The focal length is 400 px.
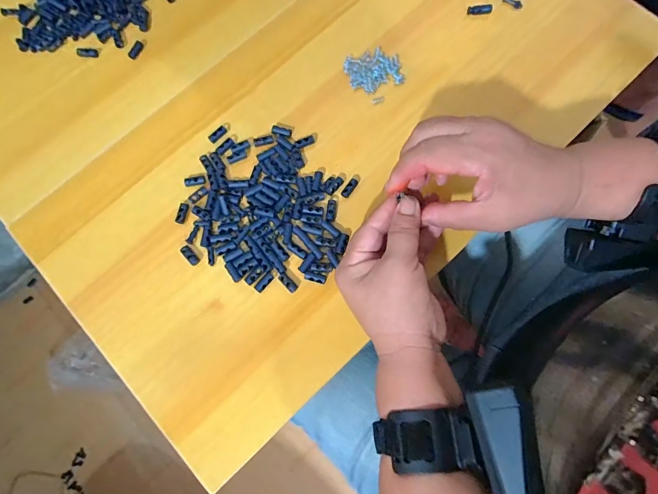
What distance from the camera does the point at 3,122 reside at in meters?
0.376

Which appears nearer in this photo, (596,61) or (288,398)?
(288,398)

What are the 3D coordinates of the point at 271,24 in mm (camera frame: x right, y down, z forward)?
(-57, -223, 398)

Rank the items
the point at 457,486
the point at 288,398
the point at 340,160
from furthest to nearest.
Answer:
the point at 340,160 > the point at 288,398 > the point at 457,486

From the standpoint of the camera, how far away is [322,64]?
38.5cm

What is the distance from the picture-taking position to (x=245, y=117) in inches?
14.60

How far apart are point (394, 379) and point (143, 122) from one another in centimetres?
32.2

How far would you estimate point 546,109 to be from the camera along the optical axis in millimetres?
371

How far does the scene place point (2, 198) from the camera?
35.9 cm

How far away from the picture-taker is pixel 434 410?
0.821 ft

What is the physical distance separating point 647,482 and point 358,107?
1.086 ft

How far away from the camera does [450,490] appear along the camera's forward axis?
231 millimetres

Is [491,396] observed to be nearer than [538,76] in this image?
Yes

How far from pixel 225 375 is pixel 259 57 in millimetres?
298

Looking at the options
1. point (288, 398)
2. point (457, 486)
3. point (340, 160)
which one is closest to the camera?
point (457, 486)

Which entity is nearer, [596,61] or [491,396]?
[491,396]

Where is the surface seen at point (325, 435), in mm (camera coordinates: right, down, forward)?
(-4, 179, 374)

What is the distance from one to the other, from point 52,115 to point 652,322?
50.7 centimetres

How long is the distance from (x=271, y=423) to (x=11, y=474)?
0.743 metres

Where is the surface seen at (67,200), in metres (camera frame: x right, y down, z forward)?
(-0.238, -0.043, 0.361)

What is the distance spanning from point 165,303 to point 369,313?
176mm

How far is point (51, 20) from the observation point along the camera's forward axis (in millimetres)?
394

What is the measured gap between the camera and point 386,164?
36.3cm
